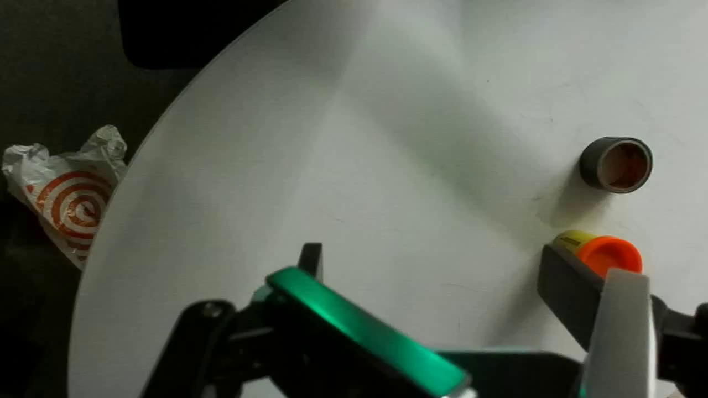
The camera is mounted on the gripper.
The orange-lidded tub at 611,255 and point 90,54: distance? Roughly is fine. 1336 millimeters
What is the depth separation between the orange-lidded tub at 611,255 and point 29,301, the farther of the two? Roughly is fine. 929 millimeters
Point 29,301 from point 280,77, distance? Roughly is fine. 1371 millimeters
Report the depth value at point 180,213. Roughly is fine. 365 millimeters
